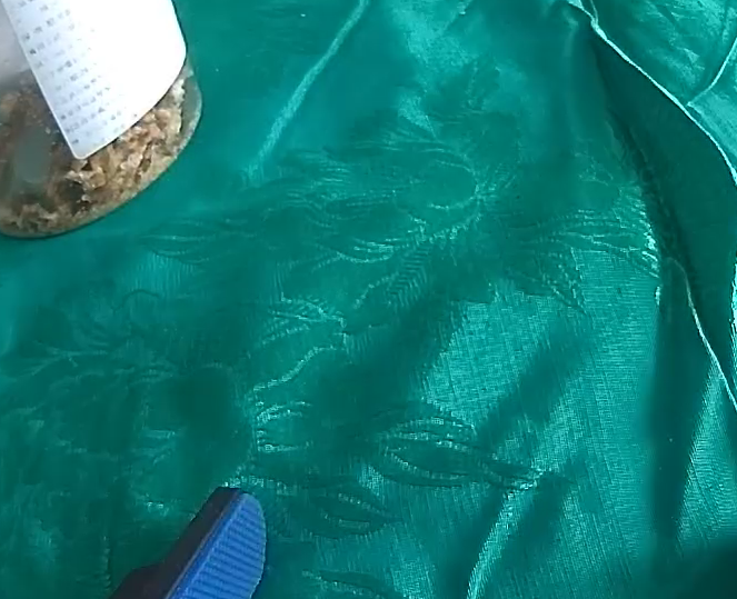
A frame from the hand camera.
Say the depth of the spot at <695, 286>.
134 mm
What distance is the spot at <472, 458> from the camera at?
121 mm
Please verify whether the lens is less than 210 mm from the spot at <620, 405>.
yes
